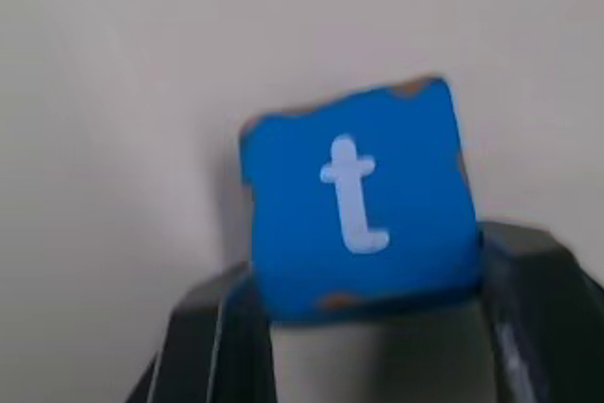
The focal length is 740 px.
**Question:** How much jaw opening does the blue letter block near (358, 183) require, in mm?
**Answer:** 30 mm

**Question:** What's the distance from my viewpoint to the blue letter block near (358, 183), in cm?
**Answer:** 10.2 cm

